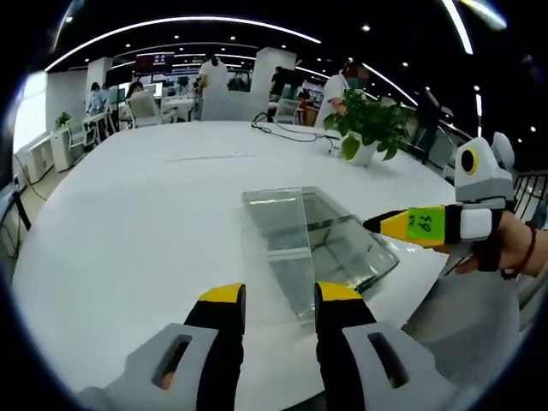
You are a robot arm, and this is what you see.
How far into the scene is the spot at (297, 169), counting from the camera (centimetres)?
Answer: 52.5cm
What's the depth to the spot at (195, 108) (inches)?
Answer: 83.5in
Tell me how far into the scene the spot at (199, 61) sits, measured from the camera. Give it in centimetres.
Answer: 385.5cm
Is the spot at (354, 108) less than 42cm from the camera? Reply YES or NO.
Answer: NO
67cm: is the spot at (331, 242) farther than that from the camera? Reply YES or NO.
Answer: NO
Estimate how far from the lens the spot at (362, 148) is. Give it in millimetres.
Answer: 631mm
